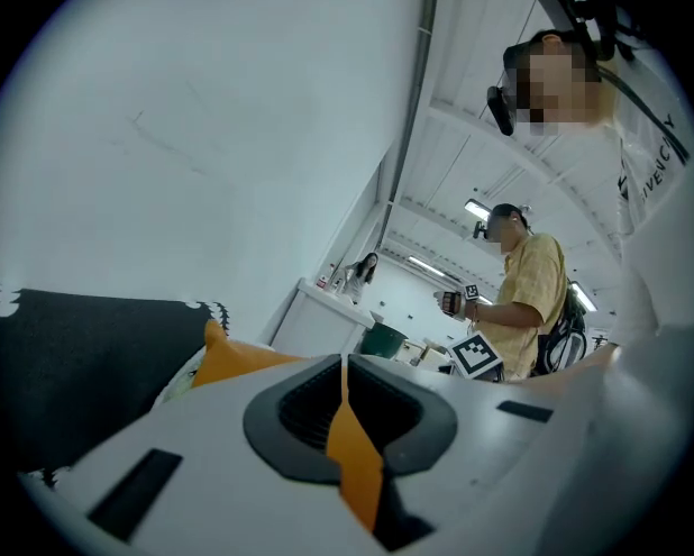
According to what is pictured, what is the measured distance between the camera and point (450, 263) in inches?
168.59

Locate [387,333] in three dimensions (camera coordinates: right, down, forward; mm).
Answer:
(618, 832, 2455)

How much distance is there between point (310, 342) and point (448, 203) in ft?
9.585

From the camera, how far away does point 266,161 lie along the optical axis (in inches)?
15.44

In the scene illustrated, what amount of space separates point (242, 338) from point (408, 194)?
10.569 feet

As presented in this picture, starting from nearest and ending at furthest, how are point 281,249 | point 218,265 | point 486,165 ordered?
1. point 218,265
2. point 281,249
3. point 486,165

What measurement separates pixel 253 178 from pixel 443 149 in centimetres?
228.9

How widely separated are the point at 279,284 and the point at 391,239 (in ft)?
13.424

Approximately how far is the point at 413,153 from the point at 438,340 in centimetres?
494.3

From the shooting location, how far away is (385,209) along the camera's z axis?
3.339 meters

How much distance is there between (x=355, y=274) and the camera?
2307mm

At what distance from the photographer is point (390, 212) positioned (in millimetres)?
3440

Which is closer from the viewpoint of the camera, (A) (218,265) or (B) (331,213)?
(A) (218,265)

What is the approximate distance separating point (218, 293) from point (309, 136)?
612mm

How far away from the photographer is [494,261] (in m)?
3.014

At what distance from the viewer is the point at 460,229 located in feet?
9.175

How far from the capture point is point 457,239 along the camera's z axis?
10.436ft

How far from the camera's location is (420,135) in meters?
1.415

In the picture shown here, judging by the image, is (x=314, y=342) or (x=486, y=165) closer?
(x=314, y=342)

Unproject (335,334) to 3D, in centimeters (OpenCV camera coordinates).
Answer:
(-7.0, 33.7, 98.4)

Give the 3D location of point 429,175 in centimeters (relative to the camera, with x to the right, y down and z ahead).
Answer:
(123.4, -151.1, 213.5)

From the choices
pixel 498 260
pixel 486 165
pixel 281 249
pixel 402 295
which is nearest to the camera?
pixel 281 249

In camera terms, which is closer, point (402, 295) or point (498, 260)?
point (498, 260)
